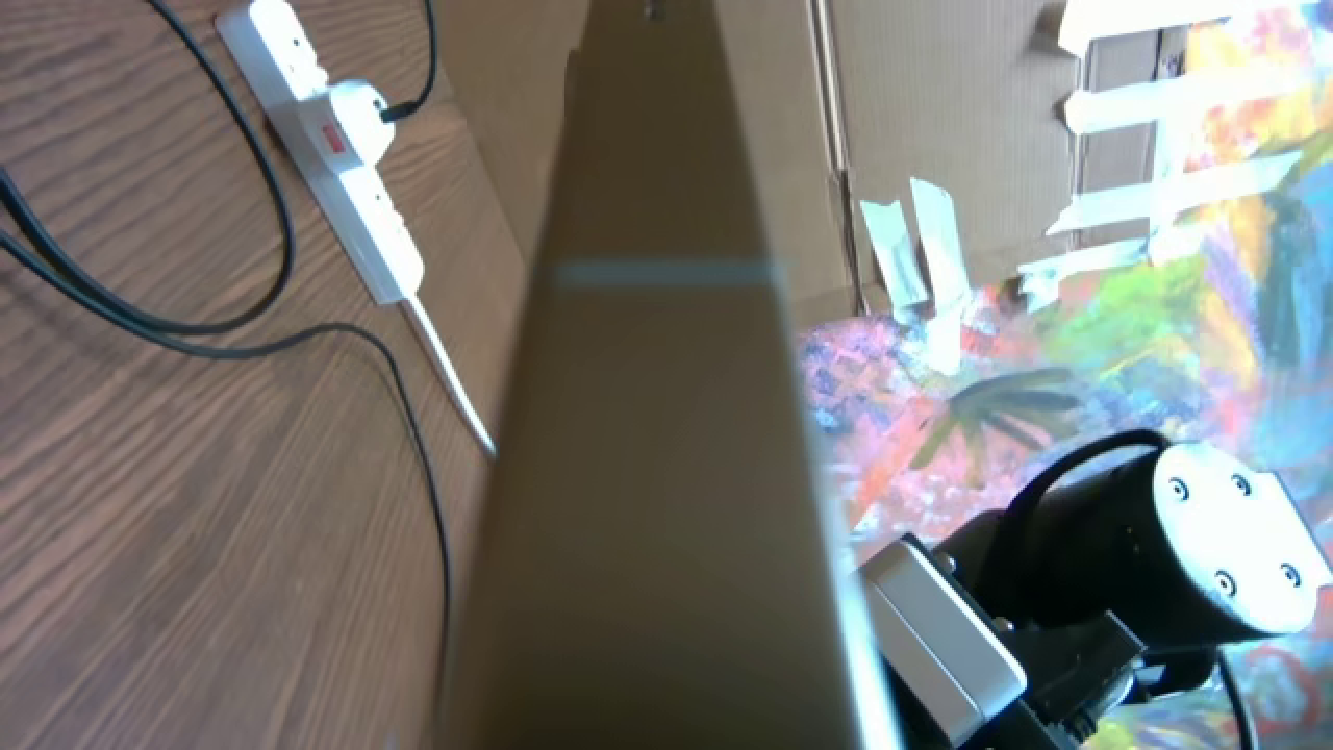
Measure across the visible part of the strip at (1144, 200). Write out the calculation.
True size: about 32.3 cm
Edge pixels: (1056, 218), (1289, 172)
Apparent size = sqrt((1289 - 1056)^2 + (218 - 172)^2) = 237 px
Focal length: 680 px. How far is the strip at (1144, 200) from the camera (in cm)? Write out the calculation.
Distance = focal length * true size / apparent size = 680 * 32.3 / 237 = 92.7 cm
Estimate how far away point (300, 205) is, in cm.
43.9
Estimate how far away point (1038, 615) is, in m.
0.220
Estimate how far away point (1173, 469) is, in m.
0.194
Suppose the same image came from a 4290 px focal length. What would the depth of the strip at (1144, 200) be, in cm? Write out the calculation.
Distance = focal length * true size / apparent size = 4290 * 32.3 / 237 = 584.7 cm
